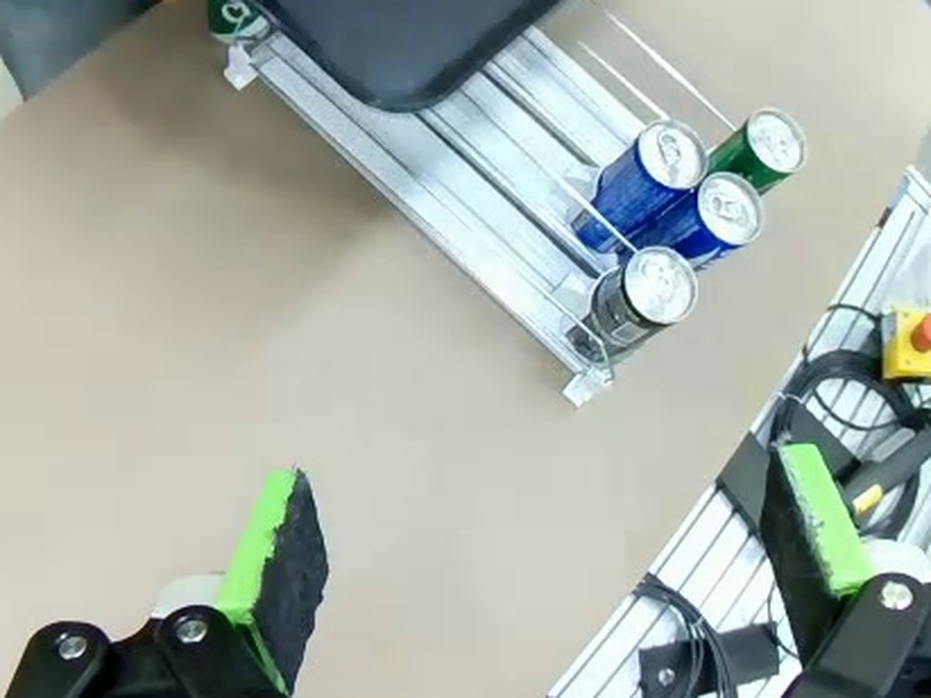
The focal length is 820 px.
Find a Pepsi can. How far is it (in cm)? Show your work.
Location: (664, 162)
Edges: (613, 161), (662, 211)
Size in the image = √((662 - 613)² + (211 - 161)²) = 70 px
Actual size ≈ 4.9 cm
Depth = focal length × actual size / size in the image = 820 × 4.9 / 70 = 57.4 cm
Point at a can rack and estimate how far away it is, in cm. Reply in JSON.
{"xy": [492, 171], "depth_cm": 65.1}
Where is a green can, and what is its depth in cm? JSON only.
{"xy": [764, 150], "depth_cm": 55.9}
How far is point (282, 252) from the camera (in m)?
0.590
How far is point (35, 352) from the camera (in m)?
0.519
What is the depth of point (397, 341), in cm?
59.3
